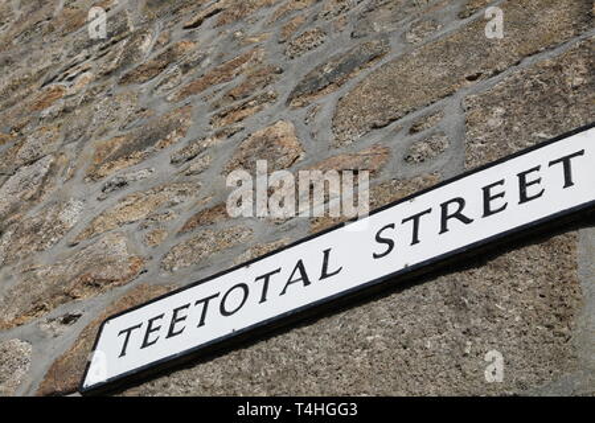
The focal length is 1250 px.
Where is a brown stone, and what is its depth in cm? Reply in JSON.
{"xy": [414, 337], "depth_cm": 271.1}
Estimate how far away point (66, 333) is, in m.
3.469
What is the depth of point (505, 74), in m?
3.229
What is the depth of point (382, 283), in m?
2.829
